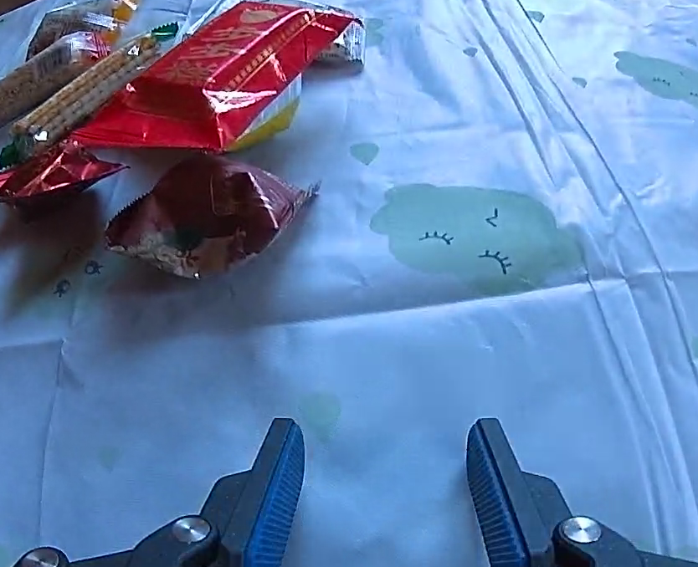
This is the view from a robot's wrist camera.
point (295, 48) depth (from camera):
181 millimetres
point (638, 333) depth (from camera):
135 millimetres
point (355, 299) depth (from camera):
155 millimetres
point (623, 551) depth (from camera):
66 millimetres
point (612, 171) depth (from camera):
175 millimetres
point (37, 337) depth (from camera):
163 millimetres
